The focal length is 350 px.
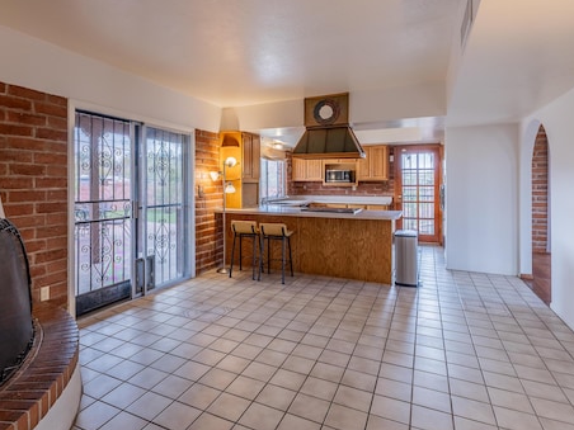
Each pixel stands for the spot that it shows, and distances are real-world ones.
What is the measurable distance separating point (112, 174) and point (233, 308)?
1903mm

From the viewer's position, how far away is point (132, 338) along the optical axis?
9.46ft

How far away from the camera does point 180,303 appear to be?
3772 mm

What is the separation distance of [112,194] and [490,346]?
3.68 meters

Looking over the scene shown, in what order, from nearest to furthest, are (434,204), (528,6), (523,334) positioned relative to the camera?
1. (528,6)
2. (523,334)
3. (434,204)

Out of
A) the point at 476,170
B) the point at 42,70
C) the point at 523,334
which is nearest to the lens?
the point at 42,70

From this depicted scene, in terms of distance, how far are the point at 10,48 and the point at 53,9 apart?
619 mm

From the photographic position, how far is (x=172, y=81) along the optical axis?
13.1 ft

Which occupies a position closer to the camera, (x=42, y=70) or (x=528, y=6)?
(x=528, y=6)

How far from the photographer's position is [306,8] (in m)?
2.46

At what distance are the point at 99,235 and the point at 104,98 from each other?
1403 mm

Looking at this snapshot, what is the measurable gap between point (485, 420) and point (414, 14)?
2636mm

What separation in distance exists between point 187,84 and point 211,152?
1.22 m

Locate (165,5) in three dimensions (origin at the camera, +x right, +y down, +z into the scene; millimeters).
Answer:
(-839, -1441, 2312)

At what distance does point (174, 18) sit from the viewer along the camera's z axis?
2497 mm

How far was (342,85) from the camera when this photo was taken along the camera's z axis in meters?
4.48

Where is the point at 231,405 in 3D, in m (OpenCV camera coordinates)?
(-0.34, 1.12, 2.07)

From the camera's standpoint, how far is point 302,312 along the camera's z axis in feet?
12.0

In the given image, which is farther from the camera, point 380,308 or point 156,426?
point 380,308

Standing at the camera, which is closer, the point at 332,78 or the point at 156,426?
the point at 156,426

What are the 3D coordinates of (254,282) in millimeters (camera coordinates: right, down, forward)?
(-459, 902, 4733)

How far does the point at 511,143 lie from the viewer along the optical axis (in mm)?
5167

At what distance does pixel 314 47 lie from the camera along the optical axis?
3195 mm
